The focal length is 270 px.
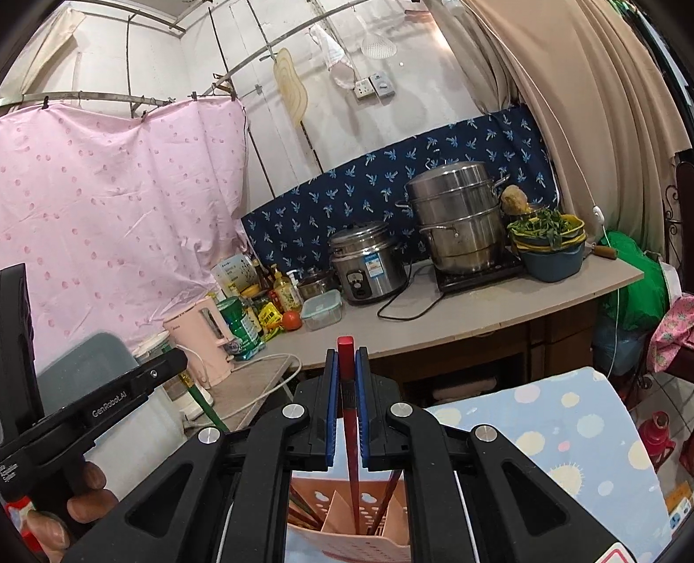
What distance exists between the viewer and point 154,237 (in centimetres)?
79.3

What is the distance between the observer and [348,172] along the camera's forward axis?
109.3 centimetres

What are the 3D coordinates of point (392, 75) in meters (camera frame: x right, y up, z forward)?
(0.210, 0.964, 0.993)

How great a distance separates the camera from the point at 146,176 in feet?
2.600

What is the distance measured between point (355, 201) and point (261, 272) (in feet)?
1.698

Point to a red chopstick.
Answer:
[353,452]

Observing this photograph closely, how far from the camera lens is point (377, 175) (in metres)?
1.069

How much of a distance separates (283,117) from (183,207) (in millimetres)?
665

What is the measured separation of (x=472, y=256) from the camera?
0.748 metres

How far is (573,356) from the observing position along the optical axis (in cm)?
64.5

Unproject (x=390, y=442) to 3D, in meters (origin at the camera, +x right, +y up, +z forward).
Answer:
(0.012, -0.045, 0.066)

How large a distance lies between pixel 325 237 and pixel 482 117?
2.926ft

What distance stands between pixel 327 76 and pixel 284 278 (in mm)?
1011

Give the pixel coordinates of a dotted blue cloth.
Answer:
(566, 435)

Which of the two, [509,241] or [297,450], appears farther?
[509,241]

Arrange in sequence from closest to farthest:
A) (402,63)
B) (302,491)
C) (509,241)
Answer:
(302,491), (509,241), (402,63)

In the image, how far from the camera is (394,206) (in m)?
1.105

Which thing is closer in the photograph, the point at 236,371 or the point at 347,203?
the point at 236,371

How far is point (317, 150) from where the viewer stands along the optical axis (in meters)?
1.199
